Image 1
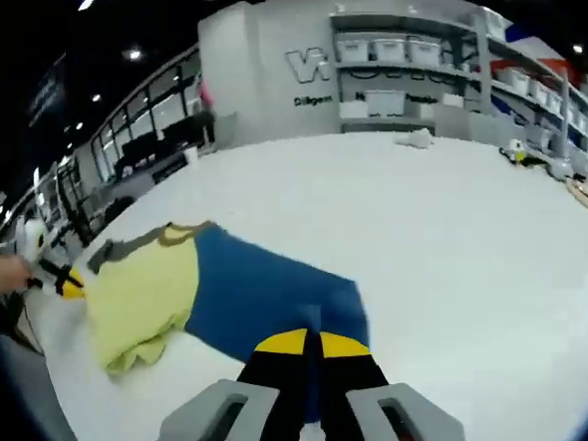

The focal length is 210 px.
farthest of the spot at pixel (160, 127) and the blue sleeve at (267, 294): The spot at pixel (160, 127)
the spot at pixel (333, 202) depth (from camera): 0.36 m
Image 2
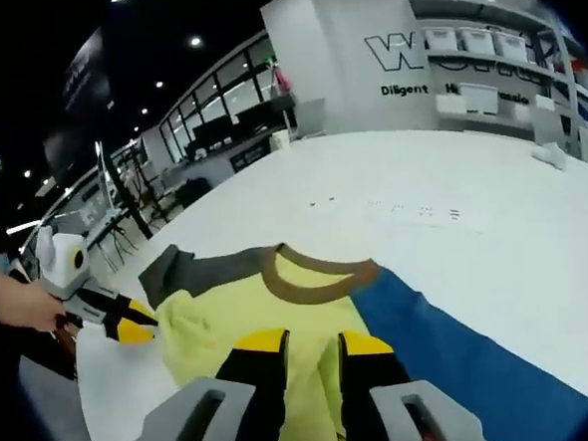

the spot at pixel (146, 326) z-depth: 0.23 m
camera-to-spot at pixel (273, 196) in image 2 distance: 0.46 m
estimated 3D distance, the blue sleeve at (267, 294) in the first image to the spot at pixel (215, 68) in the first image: 2.87 m
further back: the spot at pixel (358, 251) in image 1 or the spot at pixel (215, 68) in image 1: The spot at pixel (215, 68) in image 1
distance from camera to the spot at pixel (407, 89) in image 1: 1.82 m
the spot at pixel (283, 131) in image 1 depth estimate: 2.54 m
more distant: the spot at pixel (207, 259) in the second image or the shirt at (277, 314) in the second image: The spot at pixel (207, 259) in the second image
